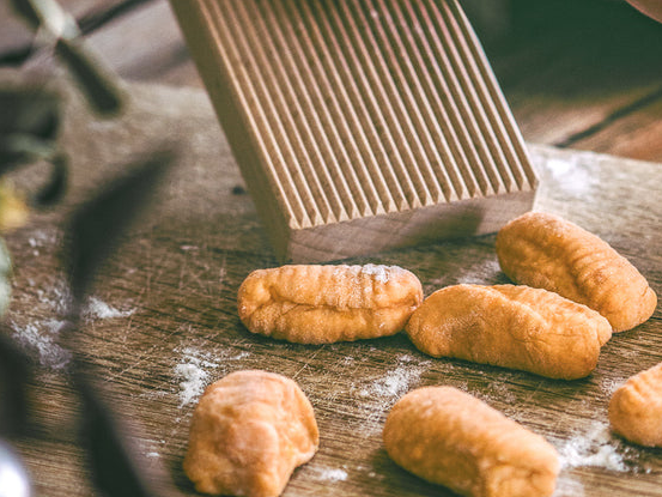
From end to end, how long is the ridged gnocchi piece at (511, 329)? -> 46 millimetres
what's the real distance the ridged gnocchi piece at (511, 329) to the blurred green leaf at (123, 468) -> 132 millimetres
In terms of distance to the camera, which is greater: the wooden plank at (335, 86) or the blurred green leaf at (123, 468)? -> the wooden plank
